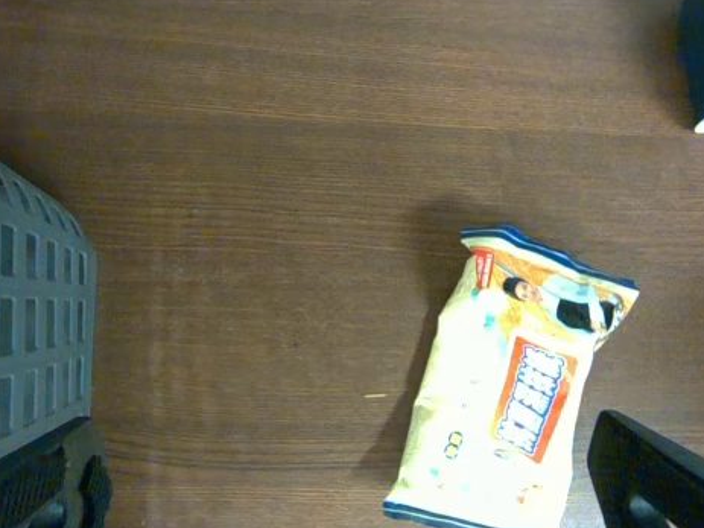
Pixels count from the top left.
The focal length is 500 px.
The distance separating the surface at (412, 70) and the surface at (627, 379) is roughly 12 inches.
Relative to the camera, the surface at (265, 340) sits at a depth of 15 inches.
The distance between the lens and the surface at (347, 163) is 15 inches.
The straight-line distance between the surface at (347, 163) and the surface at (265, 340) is 6 inches.
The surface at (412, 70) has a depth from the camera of 16 inches.
